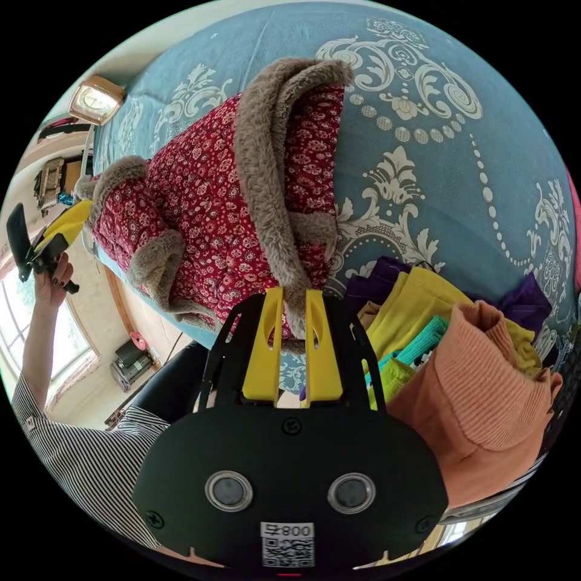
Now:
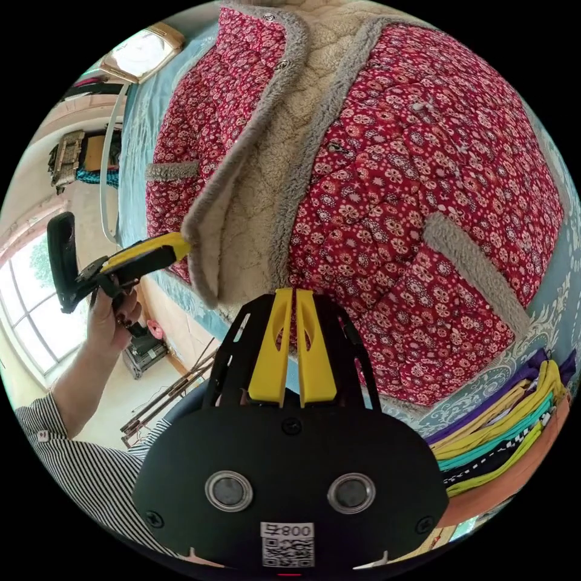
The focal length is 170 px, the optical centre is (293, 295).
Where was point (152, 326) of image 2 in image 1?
[135, 338]
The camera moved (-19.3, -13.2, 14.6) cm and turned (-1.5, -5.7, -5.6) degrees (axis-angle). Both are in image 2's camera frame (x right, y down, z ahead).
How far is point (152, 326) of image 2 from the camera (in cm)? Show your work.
Same point in image 1: (135, 338)
Lens distortion: too large to triangulate
Estimated depth ≈ 277.3 cm
